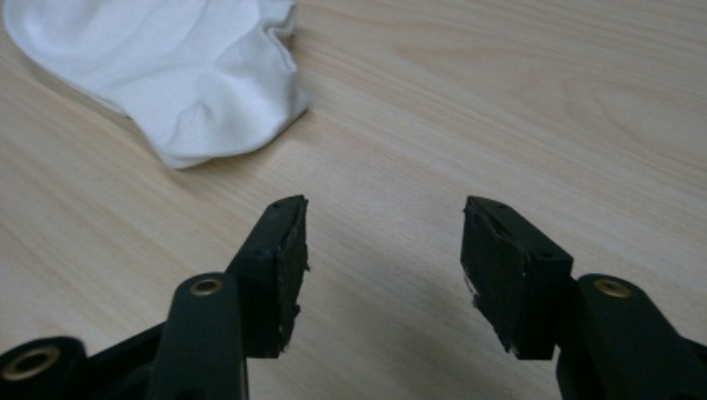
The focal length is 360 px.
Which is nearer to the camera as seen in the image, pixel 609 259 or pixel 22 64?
pixel 609 259

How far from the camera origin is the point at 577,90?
15.5 cm

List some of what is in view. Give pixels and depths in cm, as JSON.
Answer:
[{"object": "sock", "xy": [167, 67], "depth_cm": 17.7}]

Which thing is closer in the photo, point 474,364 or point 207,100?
point 474,364

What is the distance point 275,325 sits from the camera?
0.07 metres

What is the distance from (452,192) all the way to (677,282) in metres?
0.08

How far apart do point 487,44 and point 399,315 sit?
134 millimetres

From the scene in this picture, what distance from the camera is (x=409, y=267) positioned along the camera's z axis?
0.410 ft

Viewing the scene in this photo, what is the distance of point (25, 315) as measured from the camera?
0.13 metres

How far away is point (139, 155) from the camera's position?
0.16 metres

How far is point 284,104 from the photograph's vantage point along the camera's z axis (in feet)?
0.51

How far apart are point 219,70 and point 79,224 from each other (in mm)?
86

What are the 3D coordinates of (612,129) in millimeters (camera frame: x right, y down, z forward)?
(105, -28, 145)

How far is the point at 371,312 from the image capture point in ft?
0.39

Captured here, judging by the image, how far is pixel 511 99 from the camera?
0.16 meters

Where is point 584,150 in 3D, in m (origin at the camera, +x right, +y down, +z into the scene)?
(0.091, -0.019, 0.141)

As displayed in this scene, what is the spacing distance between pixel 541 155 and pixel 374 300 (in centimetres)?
8.6

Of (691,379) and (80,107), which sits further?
(80,107)
